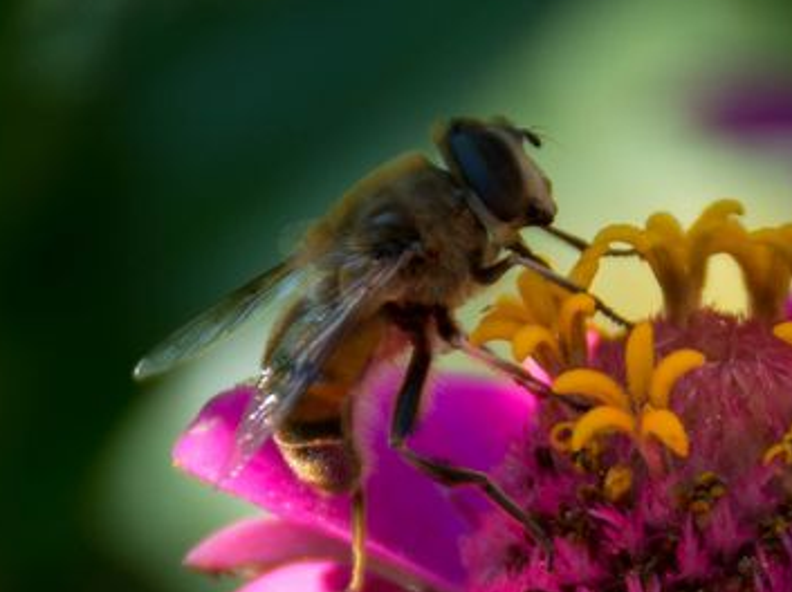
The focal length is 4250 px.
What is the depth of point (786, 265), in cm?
15.5
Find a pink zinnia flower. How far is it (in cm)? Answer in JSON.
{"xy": [714, 590], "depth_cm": 14.5}
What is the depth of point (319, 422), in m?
0.14
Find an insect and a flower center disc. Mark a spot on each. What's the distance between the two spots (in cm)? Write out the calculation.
Insect: pixel (382, 308), depth ~ 14.4 cm
Flower center disc: pixel (728, 503), depth ~ 14.7 cm
Gap across the image ~ 1.3 cm
Depth gap = 14.7 - 14.4 = 0.3 cm
Straight-line distance = sqrt(gap across the image**2 + depth gap**2) = sqrt(1.3**2 + 0.3**2) = 1.3 cm
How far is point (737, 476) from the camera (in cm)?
14.8
